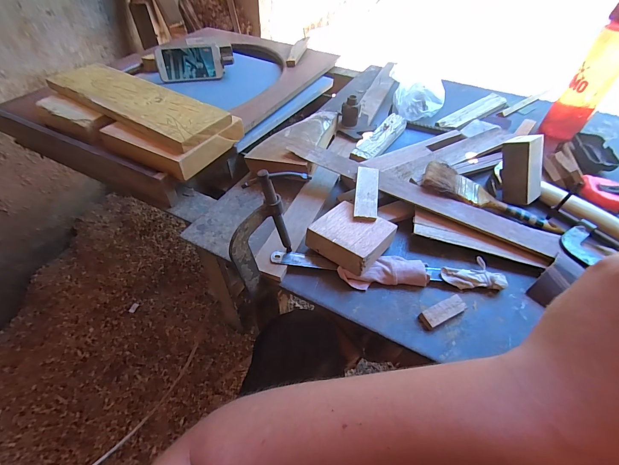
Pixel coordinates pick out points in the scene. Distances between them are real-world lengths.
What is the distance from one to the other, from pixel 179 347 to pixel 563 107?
1.187 metres

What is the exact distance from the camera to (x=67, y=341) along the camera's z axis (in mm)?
925

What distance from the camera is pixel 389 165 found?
1.734 feet

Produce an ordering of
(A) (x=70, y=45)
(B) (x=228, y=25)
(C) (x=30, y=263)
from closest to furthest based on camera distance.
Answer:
1. (A) (x=70, y=45)
2. (C) (x=30, y=263)
3. (B) (x=228, y=25)

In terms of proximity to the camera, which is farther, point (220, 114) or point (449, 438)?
point (220, 114)

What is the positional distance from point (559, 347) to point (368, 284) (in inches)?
9.82

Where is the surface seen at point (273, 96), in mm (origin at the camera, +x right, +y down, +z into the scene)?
(-83, -307, 682)

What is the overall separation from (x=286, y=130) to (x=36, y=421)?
1.005 m

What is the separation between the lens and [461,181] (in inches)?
18.72

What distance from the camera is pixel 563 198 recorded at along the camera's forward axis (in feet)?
1.497

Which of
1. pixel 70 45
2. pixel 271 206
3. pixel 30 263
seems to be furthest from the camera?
pixel 30 263

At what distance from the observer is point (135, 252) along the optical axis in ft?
3.525

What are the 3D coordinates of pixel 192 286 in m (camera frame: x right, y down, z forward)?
(-0.410, 0.190, 1.061)

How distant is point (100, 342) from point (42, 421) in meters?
0.220

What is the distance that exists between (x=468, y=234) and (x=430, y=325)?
15.3 centimetres

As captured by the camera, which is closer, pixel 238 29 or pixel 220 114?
pixel 220 114

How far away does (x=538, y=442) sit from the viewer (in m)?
0.133

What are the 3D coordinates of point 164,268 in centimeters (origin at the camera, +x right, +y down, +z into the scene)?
(-51.4, 12.7, 107.3)

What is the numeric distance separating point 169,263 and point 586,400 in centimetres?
113.5

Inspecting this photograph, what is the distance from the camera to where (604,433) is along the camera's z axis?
0.127 meters

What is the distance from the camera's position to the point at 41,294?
3.280 ft

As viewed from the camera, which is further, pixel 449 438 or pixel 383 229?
pixel 383 229

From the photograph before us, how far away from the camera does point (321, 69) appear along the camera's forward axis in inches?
32.55
